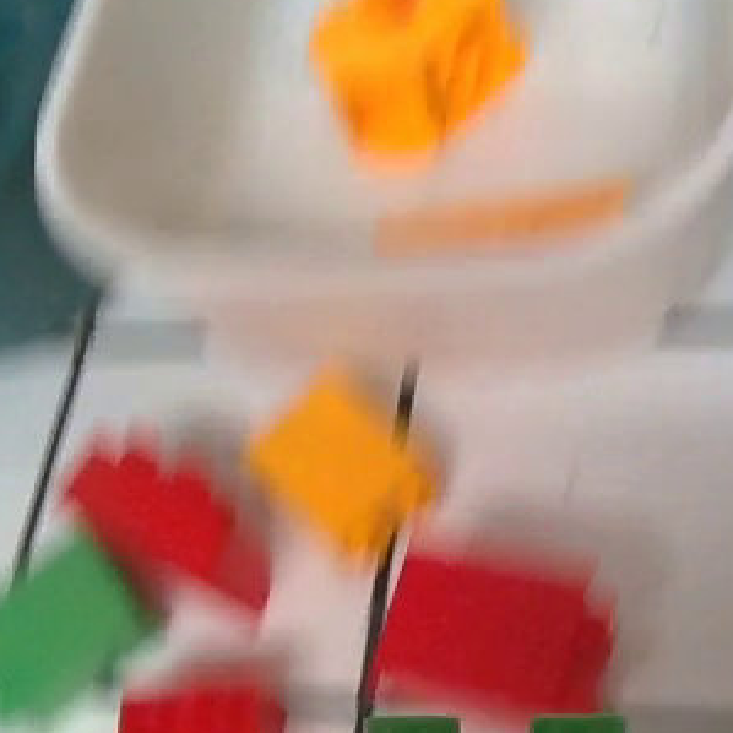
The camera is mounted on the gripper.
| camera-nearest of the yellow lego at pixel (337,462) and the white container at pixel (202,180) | The yellow lego |
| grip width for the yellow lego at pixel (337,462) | 4.0 centimeters |
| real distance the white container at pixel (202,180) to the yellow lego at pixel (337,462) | 10.6 centimeters |
